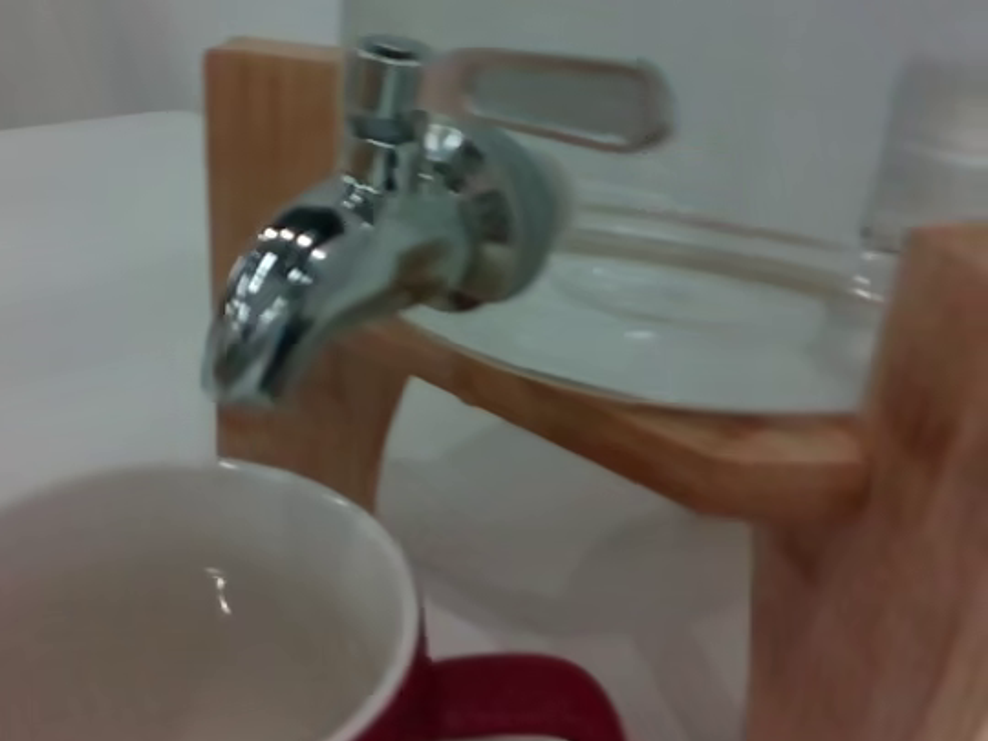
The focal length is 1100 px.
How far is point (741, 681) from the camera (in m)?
0.287
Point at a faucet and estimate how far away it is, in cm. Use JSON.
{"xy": [441, 214], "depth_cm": 18.4}
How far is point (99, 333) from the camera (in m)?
0.445
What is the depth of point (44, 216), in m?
0.554
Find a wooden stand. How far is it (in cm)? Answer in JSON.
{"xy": [868, 505], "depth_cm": 19.1}
